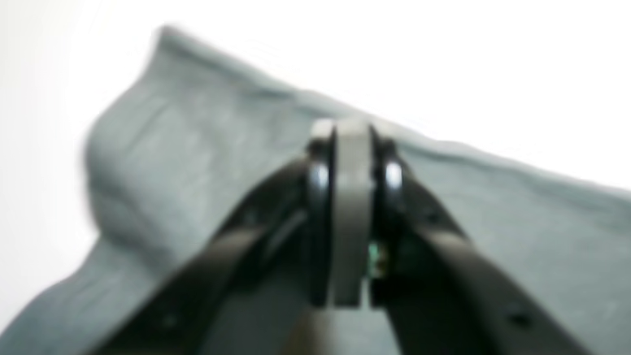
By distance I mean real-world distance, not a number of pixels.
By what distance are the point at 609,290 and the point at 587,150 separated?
0.060 metres

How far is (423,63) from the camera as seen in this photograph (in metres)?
0.210

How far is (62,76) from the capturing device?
21.9 centimetres

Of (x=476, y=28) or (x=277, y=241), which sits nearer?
(x=277, y=241)

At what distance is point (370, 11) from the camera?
0.228 metres

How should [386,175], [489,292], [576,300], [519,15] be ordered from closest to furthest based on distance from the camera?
1. [489,292]
2. [386,175]
3. [576,300]
4. [519,15]

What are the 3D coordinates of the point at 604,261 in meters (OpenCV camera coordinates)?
(0.112, 0.033, 0.164)

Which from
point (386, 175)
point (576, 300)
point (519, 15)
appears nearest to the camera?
point (386, 175)

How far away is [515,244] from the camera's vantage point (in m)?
0.171

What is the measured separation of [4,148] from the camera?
20.2 centimetres

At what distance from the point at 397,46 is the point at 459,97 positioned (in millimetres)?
41

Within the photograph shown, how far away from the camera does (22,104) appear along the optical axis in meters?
0.212

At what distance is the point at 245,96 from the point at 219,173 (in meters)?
0.041

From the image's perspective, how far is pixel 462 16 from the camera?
0.222 metres

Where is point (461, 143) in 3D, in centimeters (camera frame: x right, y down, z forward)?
(6.4, -1.5, 18.9)

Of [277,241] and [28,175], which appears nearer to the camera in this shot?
[277,241]

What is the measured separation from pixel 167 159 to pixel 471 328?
0.160 metres

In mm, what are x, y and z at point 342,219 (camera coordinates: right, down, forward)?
(6, 9, 97)

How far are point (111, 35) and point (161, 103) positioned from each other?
0.053 m

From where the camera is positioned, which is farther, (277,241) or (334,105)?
(334,105)

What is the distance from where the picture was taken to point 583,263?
0.164 meters

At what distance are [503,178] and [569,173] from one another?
0.028m

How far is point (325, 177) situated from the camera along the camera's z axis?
99 mm
